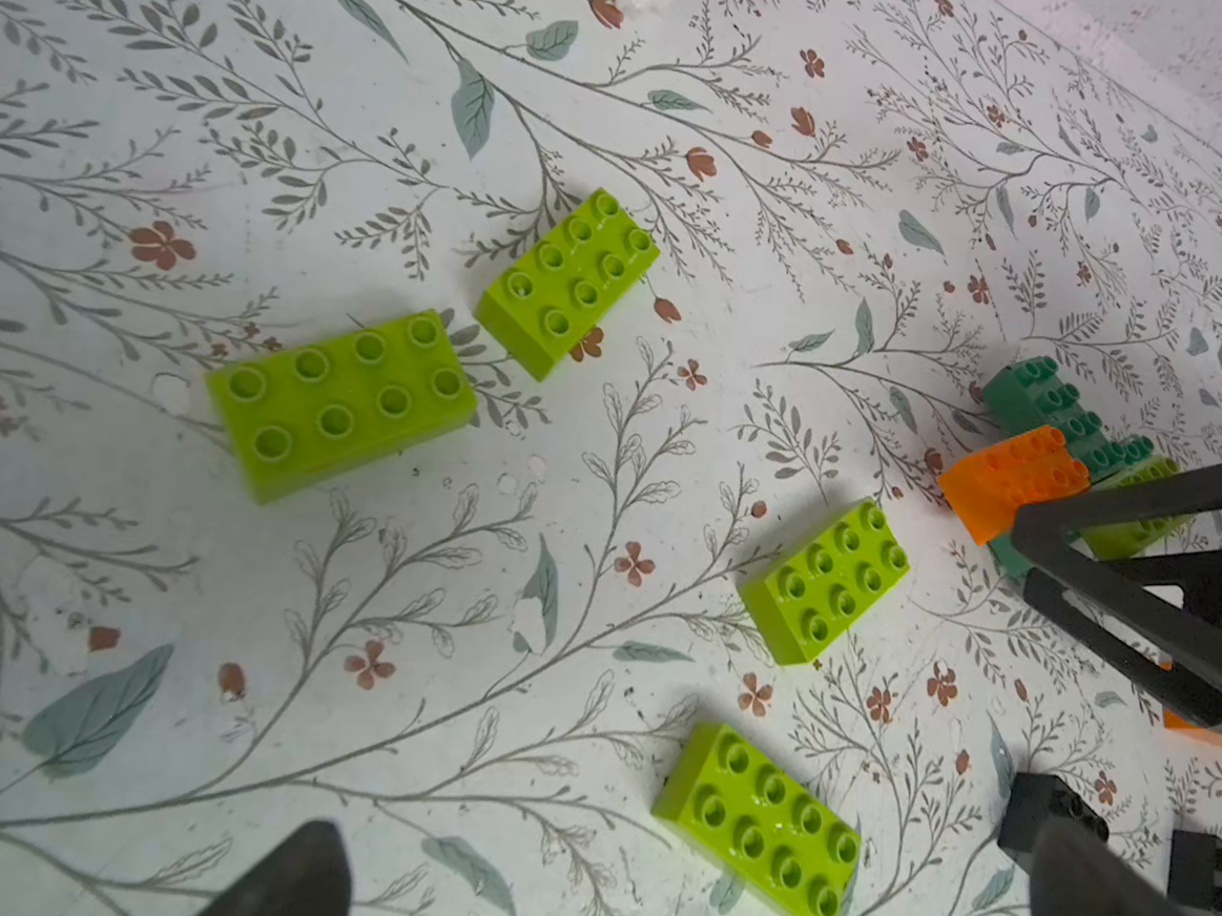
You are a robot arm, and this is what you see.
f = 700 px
Zoomed in at the bottom of this image and scrolling up, which of the lime green brick at (738, 811) or the orange brick at (1024, 470) comes into view first?
the lime green brick
Going left to right through the image, is the lime green brick at (738, 811) the first of the orange brick at (1024, 470) and the lime green brick at (738, 811) you would count?
yes
